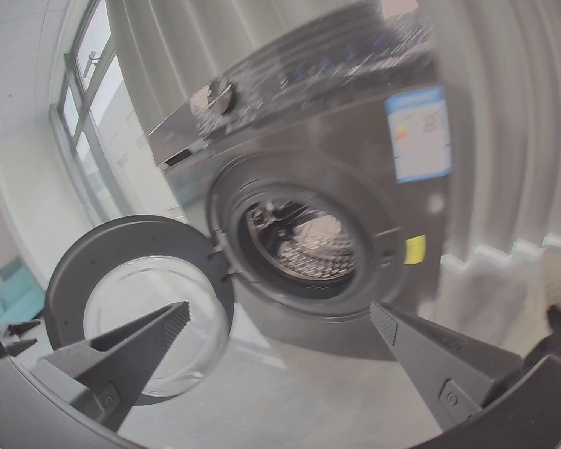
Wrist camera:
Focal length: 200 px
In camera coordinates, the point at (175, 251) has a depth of 39.9 cm.
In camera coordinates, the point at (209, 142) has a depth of 33.3 cm.
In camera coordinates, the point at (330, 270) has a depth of 51.8 cm.
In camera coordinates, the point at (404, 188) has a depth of 24.2 cm.
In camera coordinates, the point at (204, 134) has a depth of 32.3 cm.
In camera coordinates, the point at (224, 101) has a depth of 26.9 cm.
